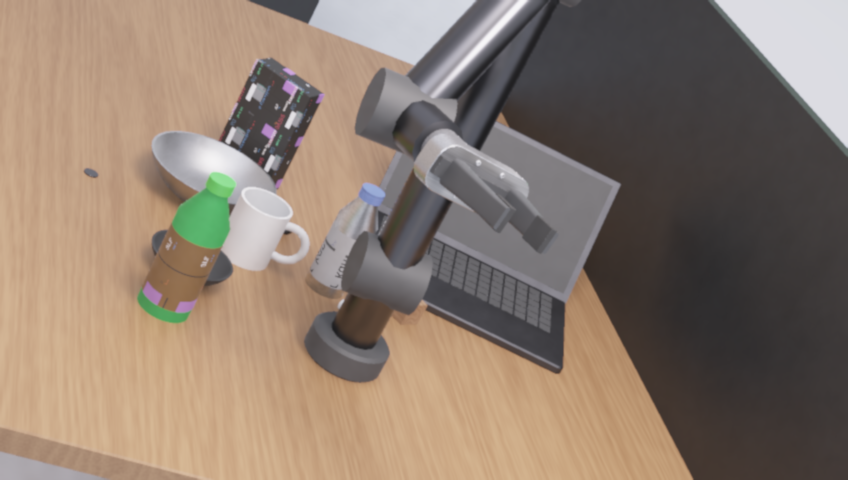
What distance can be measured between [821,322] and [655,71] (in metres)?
0.66

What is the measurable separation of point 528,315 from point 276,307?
42.1 centimetres

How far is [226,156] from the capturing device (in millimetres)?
2110

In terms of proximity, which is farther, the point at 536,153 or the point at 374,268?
the point at 536,153

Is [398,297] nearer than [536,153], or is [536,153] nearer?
[398,297]

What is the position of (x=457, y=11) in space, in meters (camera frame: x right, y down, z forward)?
(0.133, -0.910, 6.399)

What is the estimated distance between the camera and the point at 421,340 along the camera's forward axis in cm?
199.5

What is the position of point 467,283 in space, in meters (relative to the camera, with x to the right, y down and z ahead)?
(0.059, 0.059, 2.170)

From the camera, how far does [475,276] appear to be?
2.20 meters

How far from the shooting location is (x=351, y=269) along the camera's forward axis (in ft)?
5.91

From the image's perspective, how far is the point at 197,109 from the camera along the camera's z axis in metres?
2.28

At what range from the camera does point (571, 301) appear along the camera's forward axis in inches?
91.16

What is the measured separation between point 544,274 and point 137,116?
1.987 ft

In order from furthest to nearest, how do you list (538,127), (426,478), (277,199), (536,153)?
(538,127) > (536,153) > (277,199) > (426,478)

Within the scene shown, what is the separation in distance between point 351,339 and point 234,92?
698mm

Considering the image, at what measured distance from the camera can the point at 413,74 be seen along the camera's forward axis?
1614mm

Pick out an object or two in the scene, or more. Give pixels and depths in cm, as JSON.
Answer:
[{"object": "bowl", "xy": [201, 160], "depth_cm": 209.9}, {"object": "bottle", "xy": [342, 241], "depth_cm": 194.3}]

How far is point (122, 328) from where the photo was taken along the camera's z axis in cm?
170.1
